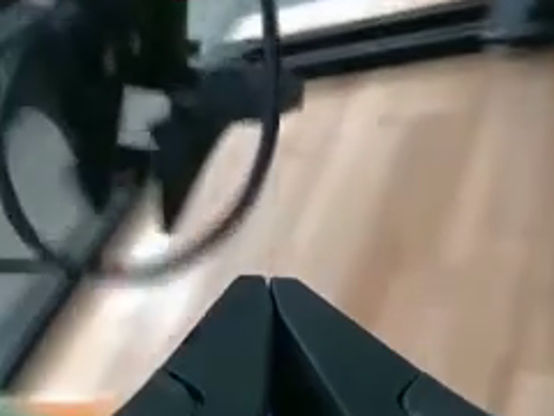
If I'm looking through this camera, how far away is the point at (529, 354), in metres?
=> Around 0.435 metres
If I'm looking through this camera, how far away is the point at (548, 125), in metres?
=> Around 0.584 metres
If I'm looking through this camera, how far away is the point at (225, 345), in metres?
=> Around 0.081 metres
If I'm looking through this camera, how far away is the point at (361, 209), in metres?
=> Around 0.592 metres
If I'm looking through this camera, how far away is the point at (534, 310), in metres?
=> Around 0.456 metres
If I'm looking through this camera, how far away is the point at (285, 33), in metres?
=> Around 0.872 metres
